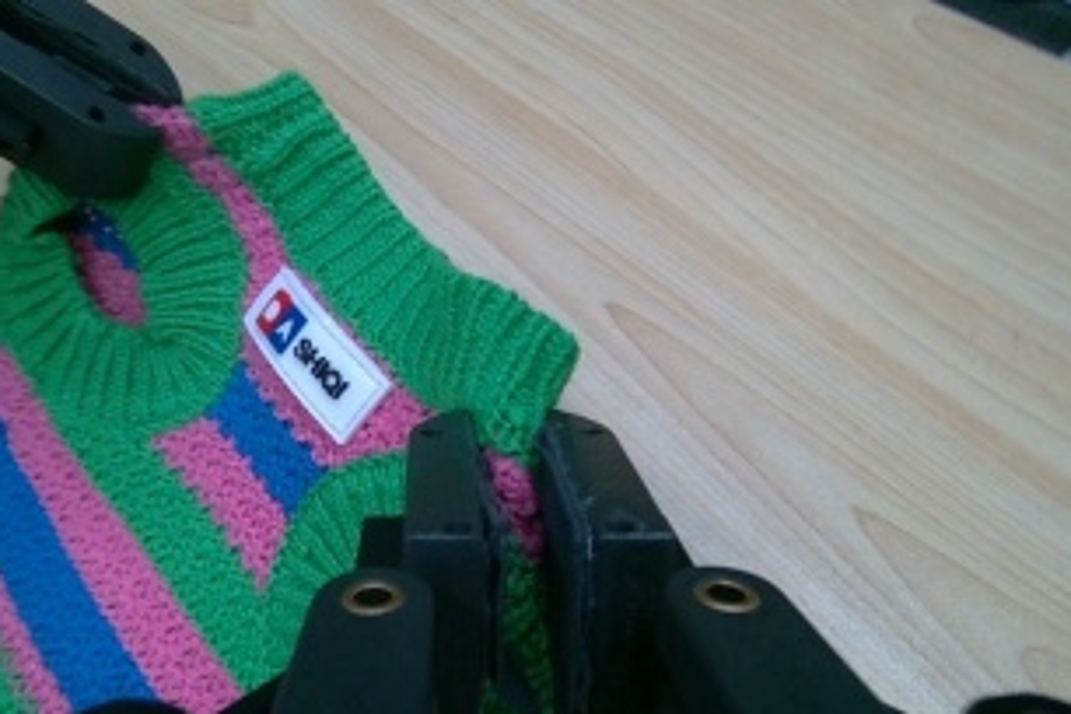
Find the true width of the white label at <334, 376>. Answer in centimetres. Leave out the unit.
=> 1.6
